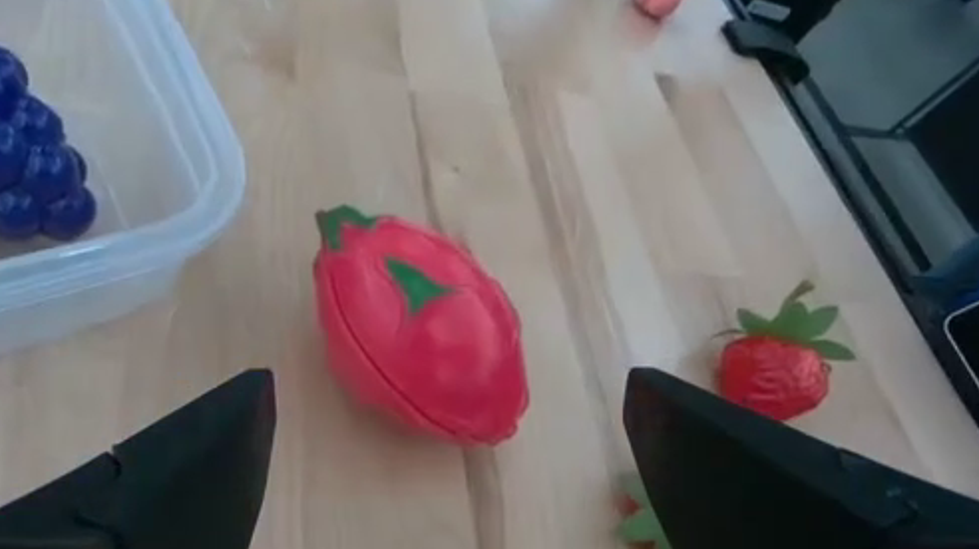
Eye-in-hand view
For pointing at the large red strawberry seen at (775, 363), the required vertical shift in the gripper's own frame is down.
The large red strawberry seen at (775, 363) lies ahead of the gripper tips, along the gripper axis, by 9.2 centimeters.
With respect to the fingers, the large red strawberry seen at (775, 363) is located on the right.
